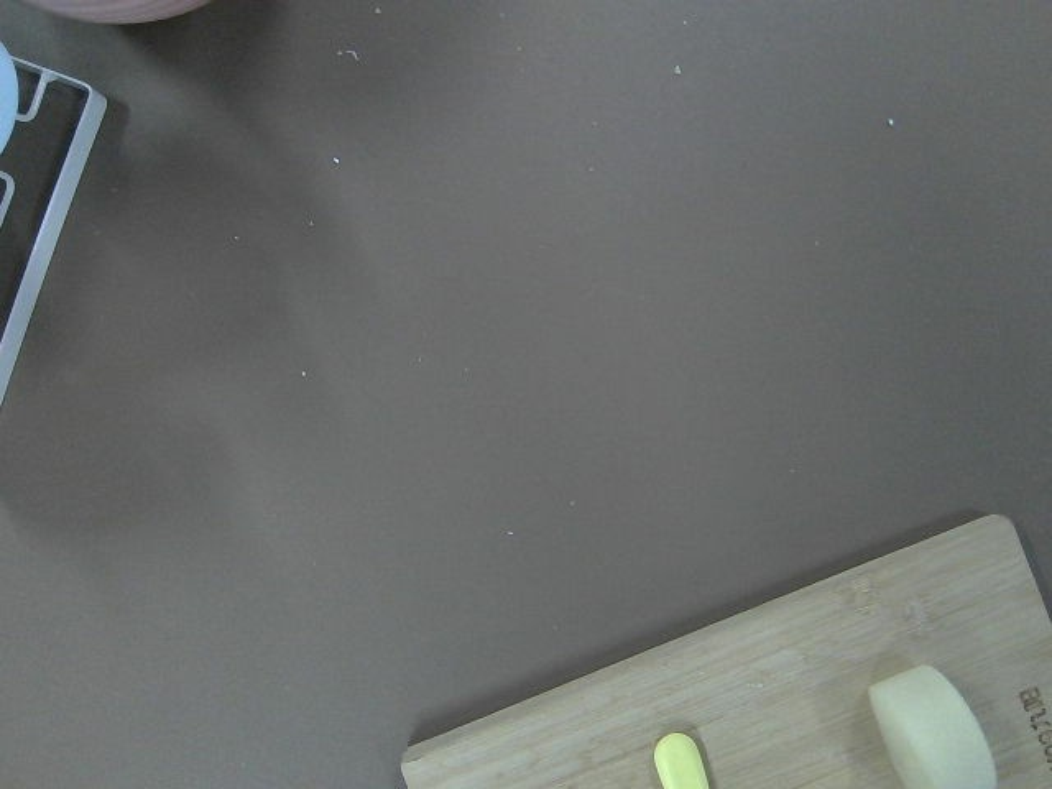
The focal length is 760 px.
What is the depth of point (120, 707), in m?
0.40
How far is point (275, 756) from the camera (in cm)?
39.5
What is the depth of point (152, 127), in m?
0.39
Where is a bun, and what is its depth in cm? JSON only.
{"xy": [931, 727], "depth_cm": 34.2}
